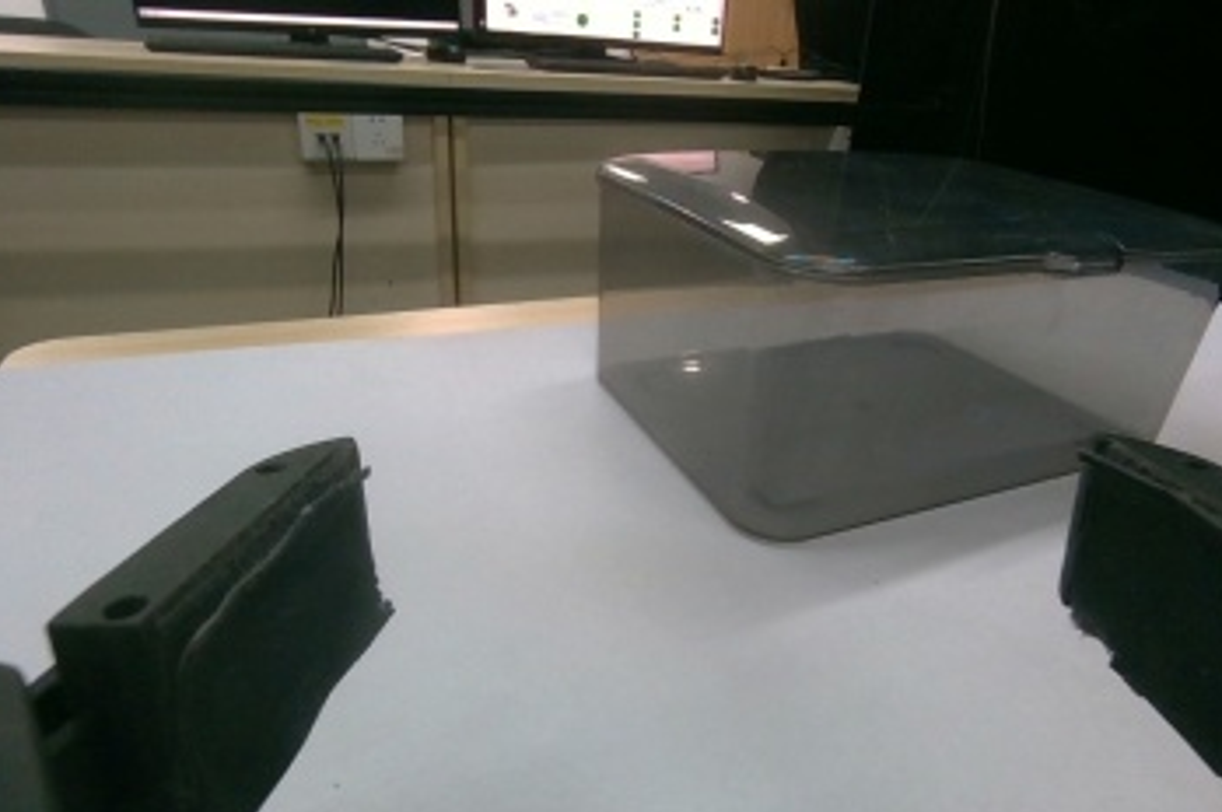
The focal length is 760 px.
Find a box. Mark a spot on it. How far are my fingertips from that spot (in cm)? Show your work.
Where the fingertips would meet: pixel (706, 470), depth ≈ 11.4 cm
Box: pixel (877, 351), depth ≈ 24.1 cm
Forward = object depth − fingertip depth = 24.1 − 11.4 = 12.7 cm
Right of the fingertips ≈ 6.5 cm
Down from the fingertips ≈ -2.9 cm
Total distance = √(forward² + right² + down²) = √(12.7² + 6.5² + (-2.9)²) = 14.6 cm
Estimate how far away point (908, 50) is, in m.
1.332
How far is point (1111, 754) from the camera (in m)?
0.197
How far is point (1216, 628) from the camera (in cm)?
7.1
